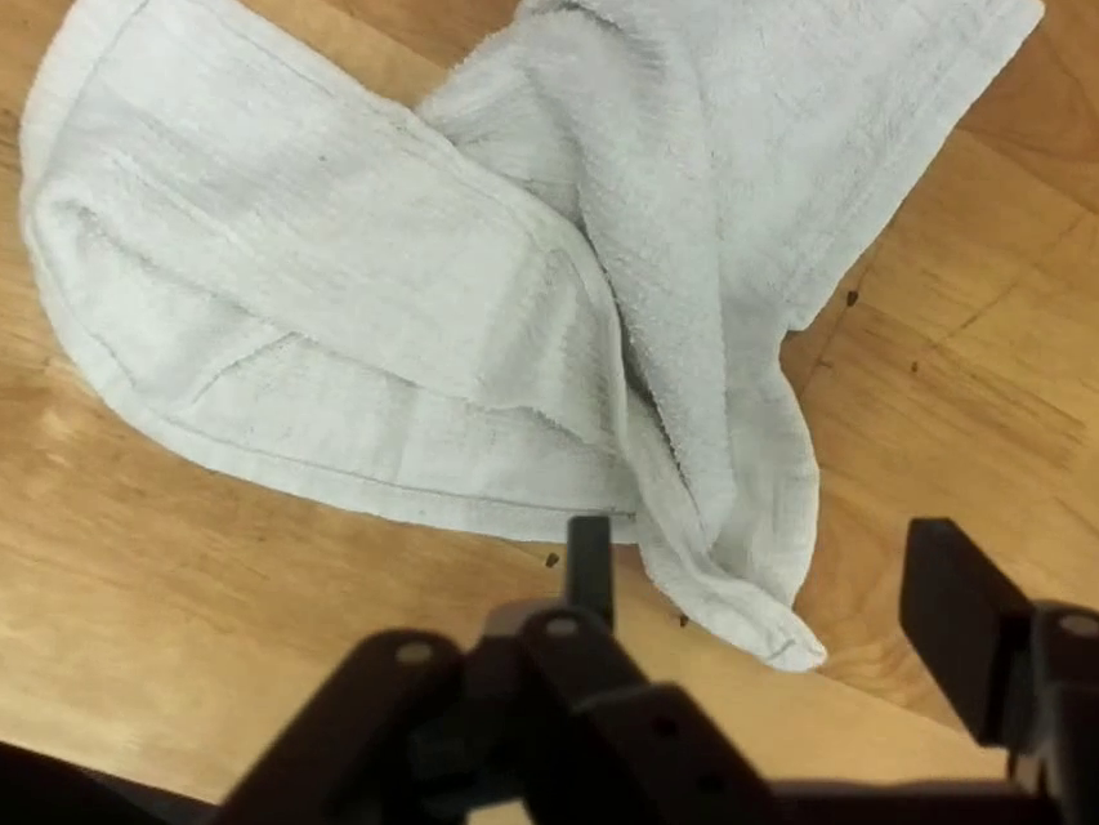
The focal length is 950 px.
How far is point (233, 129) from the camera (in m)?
0.326
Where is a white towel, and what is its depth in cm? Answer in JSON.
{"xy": [436, 313], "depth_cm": 33.8}
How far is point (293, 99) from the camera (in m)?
0.325
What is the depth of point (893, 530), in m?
0.418
